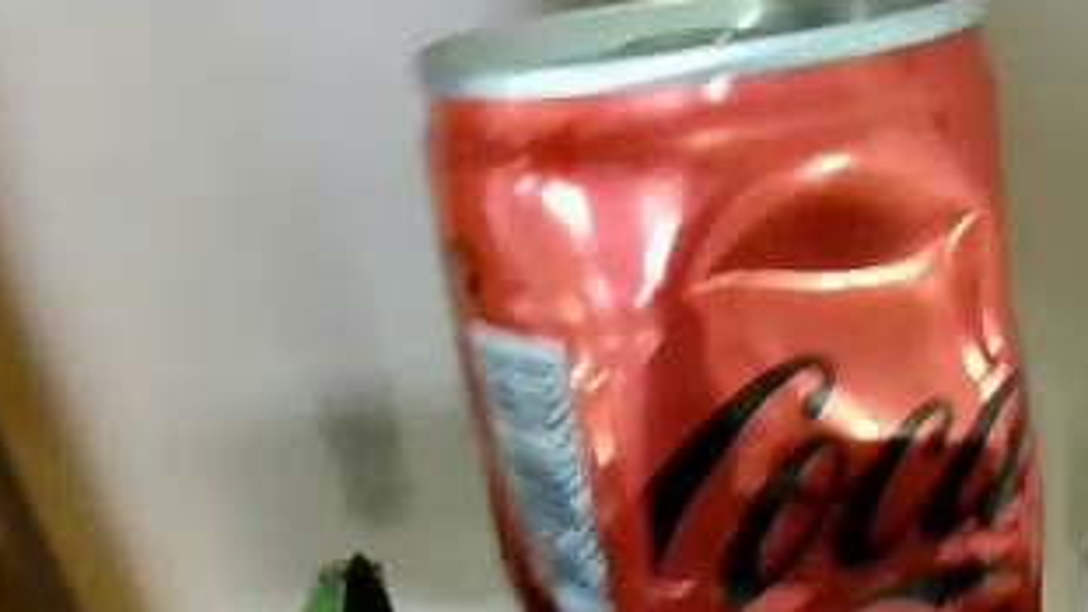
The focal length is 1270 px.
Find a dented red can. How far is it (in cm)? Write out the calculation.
Pixel: (746, 568)
Endpoints: (500, 531), (1038, 468)
Span in pixels = √((1038 - 500)² + (531 - 468)²) = 542 px
Actual span ≈ 4.8 cm
Distance from the camera = focal length · actual span / span in pixels = 1270 · 4.8 / 542 = 11.2 cm
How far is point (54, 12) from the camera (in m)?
0.138
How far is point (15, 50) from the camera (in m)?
0.140
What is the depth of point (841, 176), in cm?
9.7
